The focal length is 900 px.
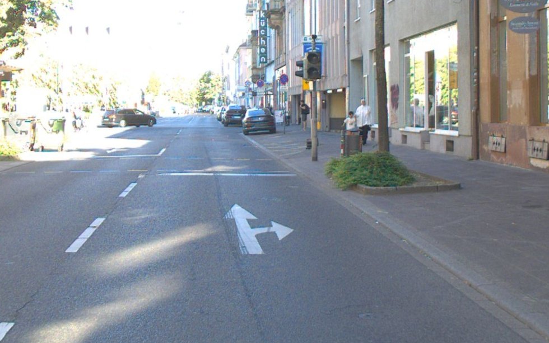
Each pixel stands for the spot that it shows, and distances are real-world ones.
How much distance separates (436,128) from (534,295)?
19753 millimetres

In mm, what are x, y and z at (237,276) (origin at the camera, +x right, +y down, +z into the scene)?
(-341, 905, 8292)

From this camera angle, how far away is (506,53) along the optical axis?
20.8m

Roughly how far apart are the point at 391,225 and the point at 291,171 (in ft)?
33.4

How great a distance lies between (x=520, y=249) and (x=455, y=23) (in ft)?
49.4

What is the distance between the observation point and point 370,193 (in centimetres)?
1545

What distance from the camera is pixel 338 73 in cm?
4361

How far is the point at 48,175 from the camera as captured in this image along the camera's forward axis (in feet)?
67.2

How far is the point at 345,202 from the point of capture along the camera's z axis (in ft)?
48.5

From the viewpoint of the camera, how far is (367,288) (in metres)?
7.86

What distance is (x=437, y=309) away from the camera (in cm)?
717

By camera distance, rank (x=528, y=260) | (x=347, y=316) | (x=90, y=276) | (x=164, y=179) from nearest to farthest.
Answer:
(x=347, y=316)
(x=90, y=276)
(x=528, y=260)
(x=164, y=179)

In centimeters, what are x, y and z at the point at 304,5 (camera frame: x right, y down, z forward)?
(193, -1018, 5786)

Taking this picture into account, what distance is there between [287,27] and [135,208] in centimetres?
5492

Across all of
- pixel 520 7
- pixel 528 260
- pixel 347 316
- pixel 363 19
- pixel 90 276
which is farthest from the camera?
pixel 363 19

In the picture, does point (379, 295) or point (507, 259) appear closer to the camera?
point (379, 295)

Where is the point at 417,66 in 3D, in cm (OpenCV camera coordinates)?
(443, -310, 2814)

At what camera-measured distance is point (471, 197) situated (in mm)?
14185

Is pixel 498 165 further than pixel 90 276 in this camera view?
Yes

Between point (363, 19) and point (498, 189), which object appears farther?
point (363, 19)

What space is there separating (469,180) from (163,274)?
981 centimetres

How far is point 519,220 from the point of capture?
11.5 metres

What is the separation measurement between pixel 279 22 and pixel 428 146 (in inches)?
1816
